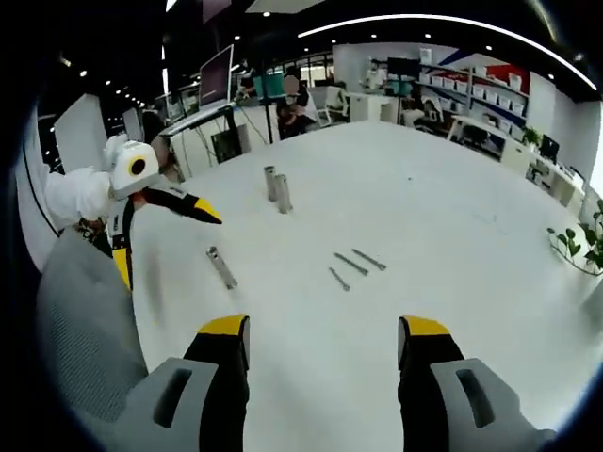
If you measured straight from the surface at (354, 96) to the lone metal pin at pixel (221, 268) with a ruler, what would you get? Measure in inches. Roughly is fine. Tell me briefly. It comes to 139 inches.
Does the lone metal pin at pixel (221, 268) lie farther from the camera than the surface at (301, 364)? Yep.
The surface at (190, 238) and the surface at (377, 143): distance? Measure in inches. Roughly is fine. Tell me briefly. Just about 24 inches.
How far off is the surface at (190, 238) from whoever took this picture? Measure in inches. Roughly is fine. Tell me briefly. Estimated at 12 inches.
